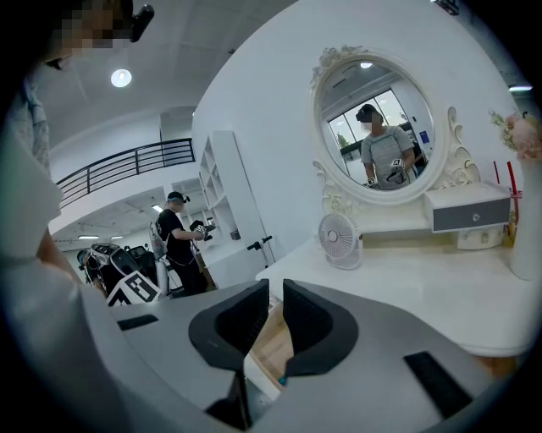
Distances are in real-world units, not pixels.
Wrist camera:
Operator: Next, the distance between pixel <240, 128> and pixel <273, 232>.
Robot: Straight line: 40.3 inches.
Operator: If you measured straight from the small fan @ <340, 239> to pixel <233, 214> with a ruler, what would you get?
Robot: It's about 37.1 inches.
Operator: which is deeper the small fan @ <340, 239> or pixel <273, 232>
Robot: Pixel <273, 232> is deeper.
Operator: how far away is pixel <261, 206> from the camera in this shot
Robot: The camera is 45.9 inches from pixel <261, 206>.
Operator: I want to know how far pixel <275, 155> is from the camera.
Robot: About 31.7 inches.
Operator: depth from camera for pixel <240, 128>
Robot: It's roughly 40.6 inches from the lens.
